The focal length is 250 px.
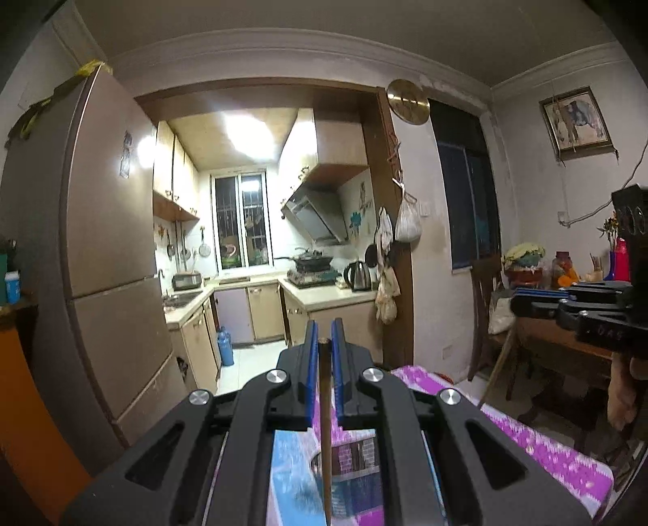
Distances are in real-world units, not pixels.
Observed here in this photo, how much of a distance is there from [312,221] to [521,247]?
1.977 metres

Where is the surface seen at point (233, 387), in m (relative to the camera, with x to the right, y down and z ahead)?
(-0.799, 1.044, 1.885)

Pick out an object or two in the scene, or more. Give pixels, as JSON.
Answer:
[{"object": "wooden chopstick", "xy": [324, 421]}]

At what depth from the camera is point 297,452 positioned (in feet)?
1.397

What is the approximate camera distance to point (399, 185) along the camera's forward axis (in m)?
1.314

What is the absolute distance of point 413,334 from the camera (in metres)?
1.418

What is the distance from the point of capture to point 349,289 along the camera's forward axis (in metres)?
1.833

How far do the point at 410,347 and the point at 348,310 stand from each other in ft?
1.528

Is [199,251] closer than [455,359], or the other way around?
[455,359]

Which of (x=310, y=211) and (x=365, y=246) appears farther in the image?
(x=310, y=211)

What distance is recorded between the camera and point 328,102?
1.360 meters

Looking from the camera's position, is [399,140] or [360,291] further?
[360,291]

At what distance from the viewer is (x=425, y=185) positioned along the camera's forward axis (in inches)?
54.95

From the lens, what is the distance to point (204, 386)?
1.489 metres

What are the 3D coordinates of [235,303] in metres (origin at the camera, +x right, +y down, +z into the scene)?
(-1.043, 0.408, 2.736)

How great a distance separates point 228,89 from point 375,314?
66.11 inches

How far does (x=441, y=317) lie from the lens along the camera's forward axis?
4.898 feet

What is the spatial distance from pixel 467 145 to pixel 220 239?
3086 millimetres
